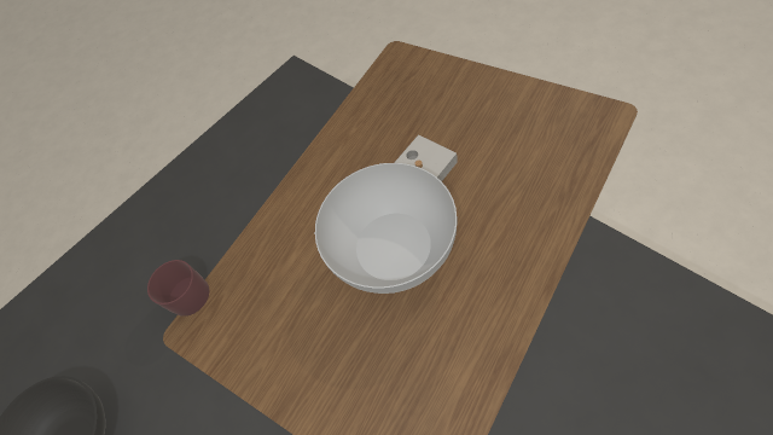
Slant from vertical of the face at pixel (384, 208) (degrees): 50
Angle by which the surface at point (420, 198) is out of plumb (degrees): 38
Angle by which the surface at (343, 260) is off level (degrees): 49
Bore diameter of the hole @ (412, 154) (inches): 0.7
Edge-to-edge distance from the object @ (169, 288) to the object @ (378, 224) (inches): 7.1
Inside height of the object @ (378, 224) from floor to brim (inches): 2.7
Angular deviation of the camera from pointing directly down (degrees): 32
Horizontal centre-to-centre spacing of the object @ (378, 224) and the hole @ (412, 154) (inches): 5.8
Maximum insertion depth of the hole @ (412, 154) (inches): 0.6
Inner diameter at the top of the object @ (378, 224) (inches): 7.1
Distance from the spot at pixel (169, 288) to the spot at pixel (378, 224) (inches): 12.4
